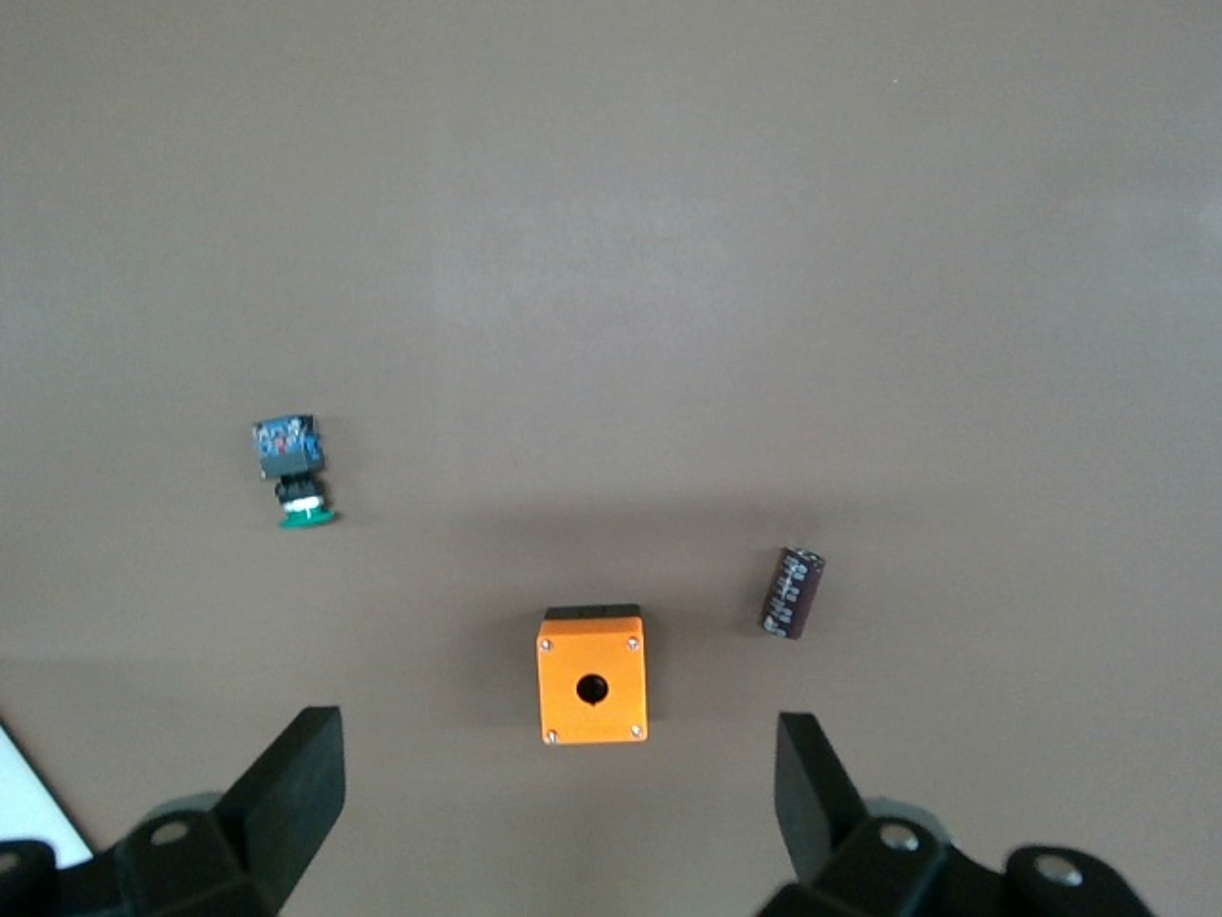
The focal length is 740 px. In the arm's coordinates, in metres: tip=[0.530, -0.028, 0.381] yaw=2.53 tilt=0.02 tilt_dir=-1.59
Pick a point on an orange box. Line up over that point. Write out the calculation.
Orange box: pixel (592, 644)
Spot straight below the gripper: (603, 492)
Error right in the picture ~ -0.007 m
Error up in the picture ~ -0.096 m
Picture right, in the arm's axes = (cos(yaw), sin(yaw)) = (cos(2.53), sin(2.53)) = (-0.819, 0.574)
Picture up, in the arm's axes = (-sin(yaw), cos(yaw)) = (-0.574, -0.819)
Move = error right * picture right + error up * picture up = -0.007 * (-0.819, 0.574) + (-0.096) * (-0.574, -0.819) = (0.061, 0.075) m
Goal = tip + move = (0.530, -0.028) + (0.061, 0.075) = (0.591, 0.047) m
Length of the move = sqrt(0.061**2 + 0.075**2) = 0.097 m
Lined up before moving (within 0.02 m)? 0.097 >= 0.02, so no
